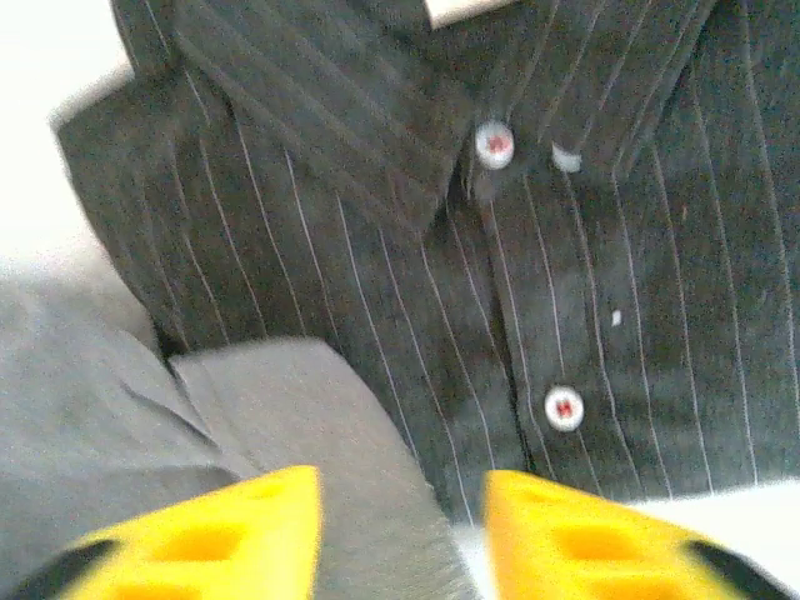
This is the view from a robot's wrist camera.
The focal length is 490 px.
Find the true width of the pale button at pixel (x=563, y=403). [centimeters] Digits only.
1.1
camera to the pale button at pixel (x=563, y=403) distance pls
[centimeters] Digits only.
14.7
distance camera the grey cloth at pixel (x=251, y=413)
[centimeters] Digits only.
12.9
